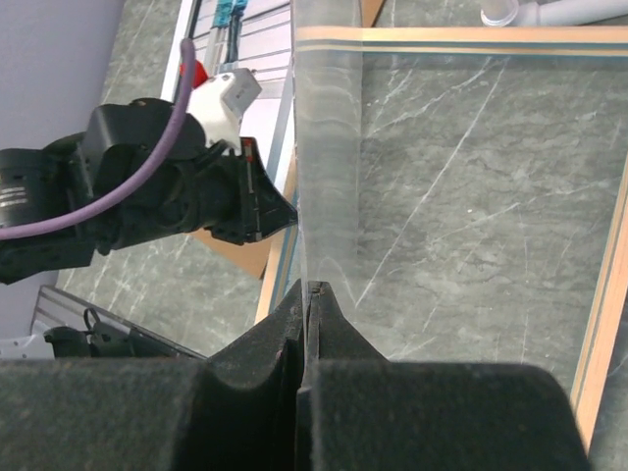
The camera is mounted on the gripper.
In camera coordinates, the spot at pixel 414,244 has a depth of 17.9 inches.
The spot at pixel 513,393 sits 1.2 inches from the camera.
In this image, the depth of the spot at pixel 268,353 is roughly 3.2 inches.
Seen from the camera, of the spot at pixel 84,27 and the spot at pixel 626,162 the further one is the spot at pixel 84,27.
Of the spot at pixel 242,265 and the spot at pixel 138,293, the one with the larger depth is the spot at pixel 138,293.
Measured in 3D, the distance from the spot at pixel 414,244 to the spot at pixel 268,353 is 15.4 inches.
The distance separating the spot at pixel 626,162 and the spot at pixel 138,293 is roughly 25.9 inches.
